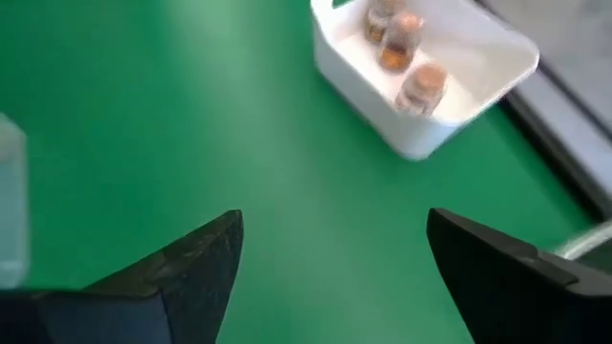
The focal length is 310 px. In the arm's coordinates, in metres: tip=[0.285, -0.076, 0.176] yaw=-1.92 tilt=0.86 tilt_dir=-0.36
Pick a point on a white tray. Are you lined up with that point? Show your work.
White tray: pixel (488, 55)
Where the gripper would land, going straight down: (313, 295)
Error right in the image ≈ 0.181 m
Error up in the image ≈ 0.228 m
Image right, in the arm's axes = (cos(yaw), sin(yaw)) = (cos(-1.92), sin(-1.92)) = (-0.342, -0.940)
Image up, in the arm's axes = (-sin(yaw), cos(yaw)) = (0.940, -0.342)
Move = error right × image right + error up × image up = 0.181 × (-0.342, -0.940) + 0.228 × (0.940, -0.342) = (0.152, -0.248) m
Target = tip + move = (0.285, -0.076) + (0.152, -0.248) = (0.437, -0.324) m
Length of the move = √(0.152² + (-0.248)²) = 0.291 m
Lined up (within 0.02 m)? 0.291 ≥ 0.02, so no
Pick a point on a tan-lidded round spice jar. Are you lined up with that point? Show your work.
Tan-lidded round spice jar: pixel (377, 19)
Where the gripper would land, going straight down: (313, 295)
Error right in the image ≈ 0.073 m
Error up in the image ≈ 0.291 m
Image right, in the arm's axes = (cos(yaw), sin(yaw)) = (cos(-1.92), sin(-1.92)) = (-0.342, -0.940)
Image up, in the arm's axes = (-sin(yaw), cos(yaw)) = (0.940, -0.342)
Move = error right × image right + error up × image up = 0.073 × (-0.342, -0.940) + 0.291 × (0.940, -0.342) = (0.249, -0.168) m
Target = tip + move = (0.285, -0.076) + (0.249, -0.168) = (0.534, -0.244) m
Length of the move = √(0.249² + (-0.168)²) = 0.300 m
Lined up (within 0.02 m)? 0.300 ≥ 0.02, so no
